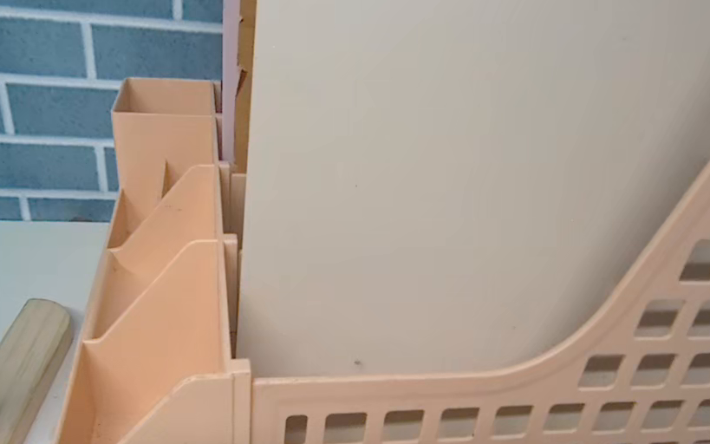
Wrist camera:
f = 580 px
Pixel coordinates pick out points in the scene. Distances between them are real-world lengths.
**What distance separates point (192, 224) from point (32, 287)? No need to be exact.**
Around 13 cm.

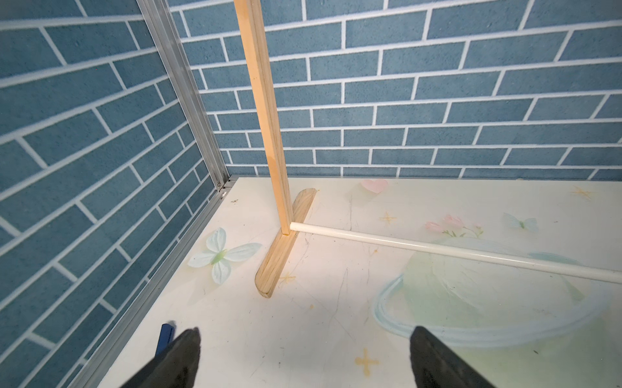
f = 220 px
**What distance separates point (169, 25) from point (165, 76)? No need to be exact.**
Around 8 cm.

